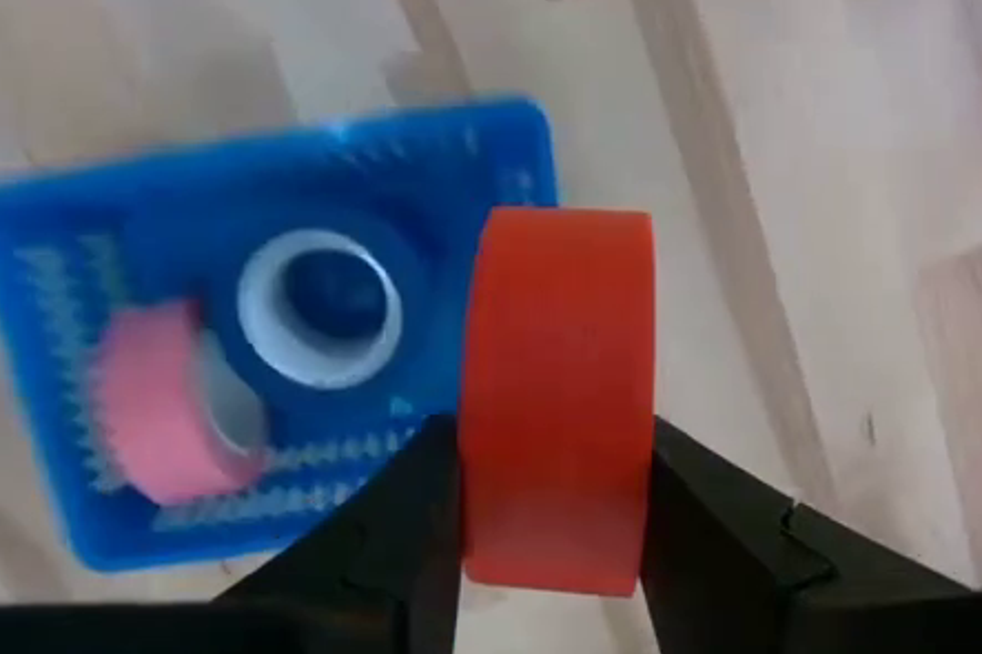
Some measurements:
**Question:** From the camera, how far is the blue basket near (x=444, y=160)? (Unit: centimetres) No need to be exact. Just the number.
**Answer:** 23

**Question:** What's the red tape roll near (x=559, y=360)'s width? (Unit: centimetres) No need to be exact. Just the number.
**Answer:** 2

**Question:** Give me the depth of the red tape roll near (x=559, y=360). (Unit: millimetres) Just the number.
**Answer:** 89

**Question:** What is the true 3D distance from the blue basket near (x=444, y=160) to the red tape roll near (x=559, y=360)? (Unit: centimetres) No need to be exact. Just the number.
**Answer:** 15

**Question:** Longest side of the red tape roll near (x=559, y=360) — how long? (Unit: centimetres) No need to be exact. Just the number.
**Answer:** 5

